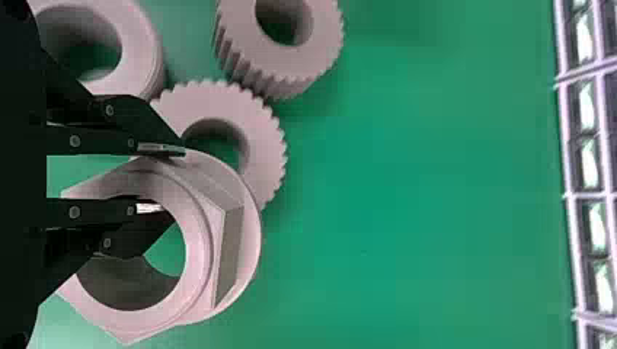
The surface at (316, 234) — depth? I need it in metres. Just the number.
0.296

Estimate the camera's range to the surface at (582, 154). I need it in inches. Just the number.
16.6

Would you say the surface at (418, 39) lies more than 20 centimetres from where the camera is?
Yep.

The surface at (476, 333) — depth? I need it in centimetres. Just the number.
35.9

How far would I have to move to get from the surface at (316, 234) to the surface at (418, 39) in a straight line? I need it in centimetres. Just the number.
25.6

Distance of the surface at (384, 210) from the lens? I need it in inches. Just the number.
12.9

